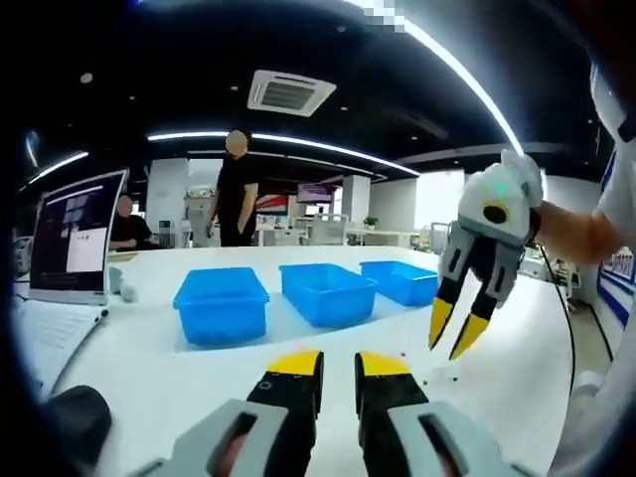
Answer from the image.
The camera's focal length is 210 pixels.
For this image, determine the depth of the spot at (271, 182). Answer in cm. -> 503.4cm
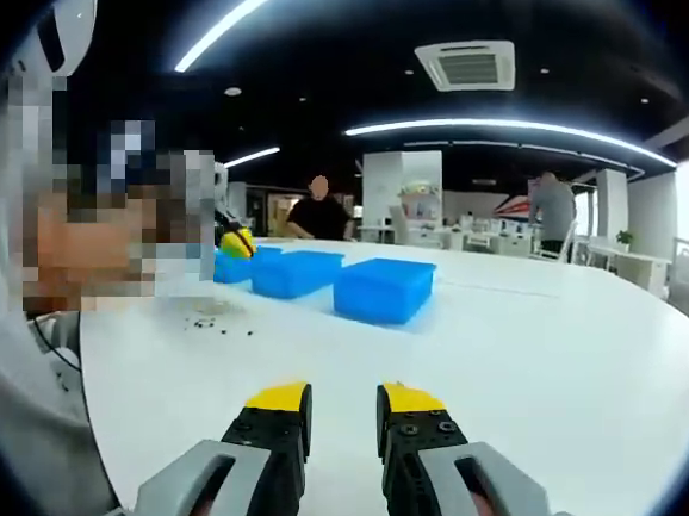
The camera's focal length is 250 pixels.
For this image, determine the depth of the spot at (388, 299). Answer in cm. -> 30.5cm
